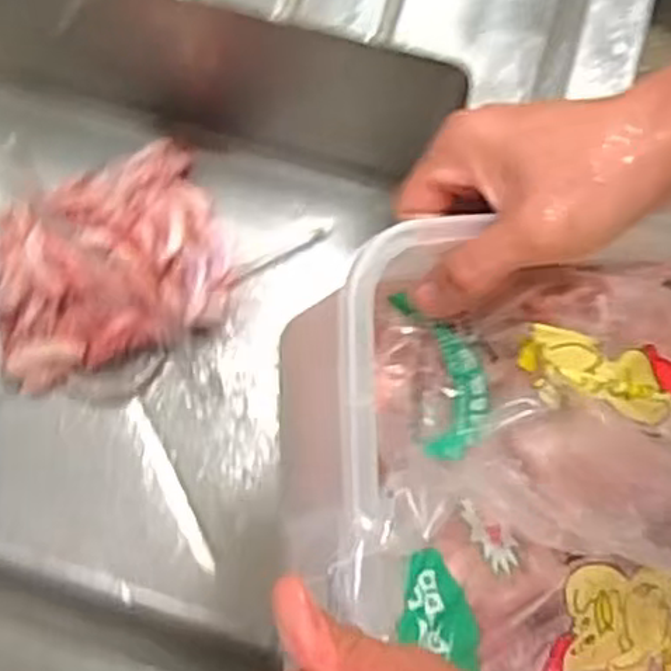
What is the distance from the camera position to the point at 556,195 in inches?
14.53

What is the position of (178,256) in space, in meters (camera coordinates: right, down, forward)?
(-0.135, -0.069, 0.778)

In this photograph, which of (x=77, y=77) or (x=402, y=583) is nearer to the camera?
(x=402, y=583)

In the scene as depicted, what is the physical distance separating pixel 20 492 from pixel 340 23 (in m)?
0.475

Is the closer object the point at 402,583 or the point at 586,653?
the point at 402,583

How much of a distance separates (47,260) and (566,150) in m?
0.543

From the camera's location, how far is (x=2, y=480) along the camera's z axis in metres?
0.784

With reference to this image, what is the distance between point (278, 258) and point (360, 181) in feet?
0.344

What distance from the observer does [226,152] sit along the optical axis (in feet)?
2.823

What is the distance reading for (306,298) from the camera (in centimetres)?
84.2

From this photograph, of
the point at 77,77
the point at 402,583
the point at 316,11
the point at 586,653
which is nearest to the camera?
the point at 402,583

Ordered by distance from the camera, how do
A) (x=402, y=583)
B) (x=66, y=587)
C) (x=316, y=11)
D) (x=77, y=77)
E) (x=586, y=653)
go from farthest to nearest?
(x=77, y=77)
(x=66, y=587)
(x=316, y=11)
(x=586, y=653)
(x=402, y=583)

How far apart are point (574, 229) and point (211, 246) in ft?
1.486

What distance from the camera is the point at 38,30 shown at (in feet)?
2.751

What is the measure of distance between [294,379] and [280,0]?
315 millimetres

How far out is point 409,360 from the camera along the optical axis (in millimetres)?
421

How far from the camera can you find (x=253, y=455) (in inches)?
31.49

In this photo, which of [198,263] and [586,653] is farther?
[198,263]

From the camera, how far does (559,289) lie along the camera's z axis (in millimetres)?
426

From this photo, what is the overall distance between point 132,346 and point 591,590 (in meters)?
0.508

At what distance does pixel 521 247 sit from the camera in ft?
1.235

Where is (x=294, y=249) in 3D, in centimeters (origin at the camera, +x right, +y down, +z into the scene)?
(-4.0, -8.2, 86.7)

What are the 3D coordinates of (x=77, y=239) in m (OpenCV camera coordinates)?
(-0.231, -0.086, 0.799)
